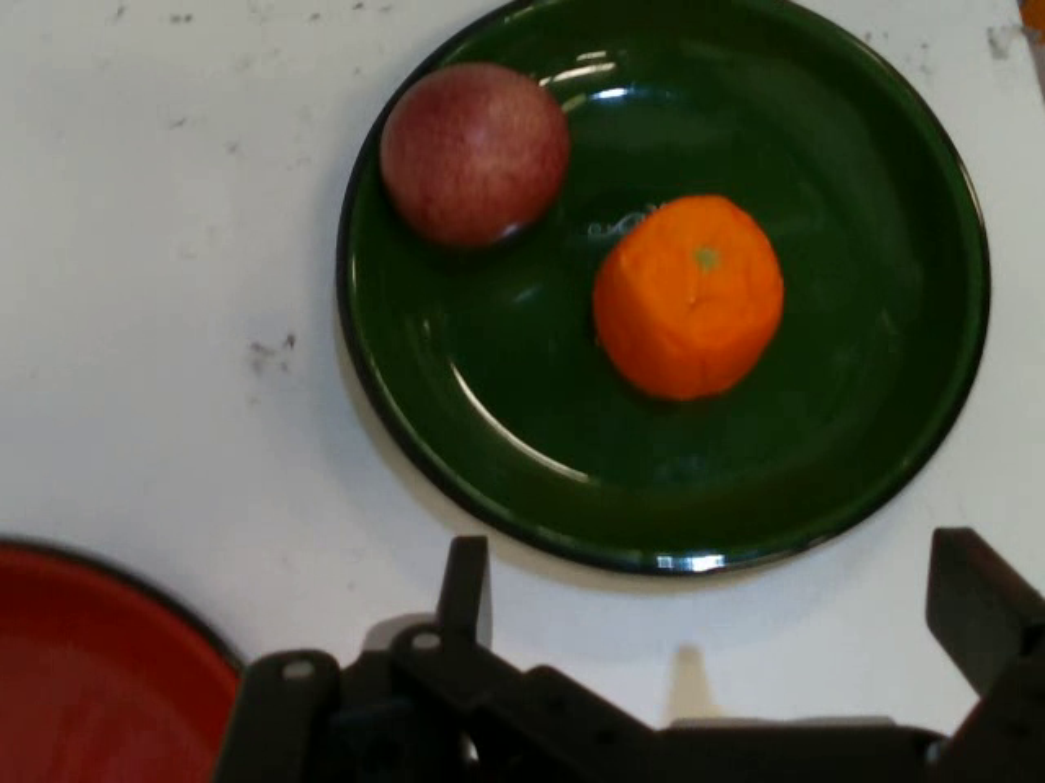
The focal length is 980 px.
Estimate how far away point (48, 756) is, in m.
0.32
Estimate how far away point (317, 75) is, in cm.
40.4
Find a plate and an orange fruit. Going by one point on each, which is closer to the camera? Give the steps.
Plate: pixel (492, 410), depth ≈ 35.6 cm
Orange fruit: pixel (686, 297), depth ≈ 32.0 cm
Comparison: 32.0 < 35.6
Closer to the camera: orange fruit
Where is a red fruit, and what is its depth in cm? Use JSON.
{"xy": [475, 150], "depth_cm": 32.7}
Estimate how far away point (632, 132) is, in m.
0.39
